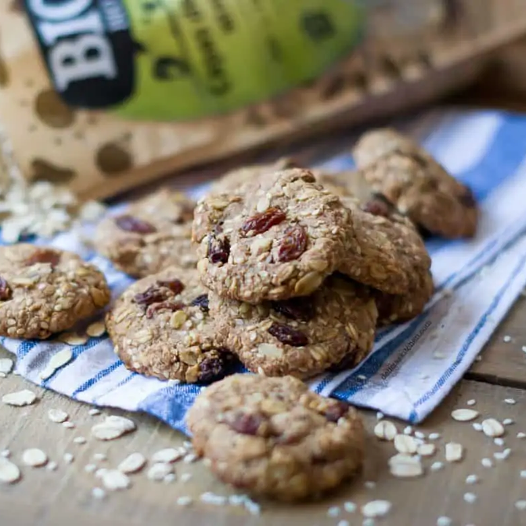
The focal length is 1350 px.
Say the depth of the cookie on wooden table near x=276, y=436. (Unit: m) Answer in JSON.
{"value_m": 0.432}
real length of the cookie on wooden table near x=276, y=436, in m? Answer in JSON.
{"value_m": 0.058}
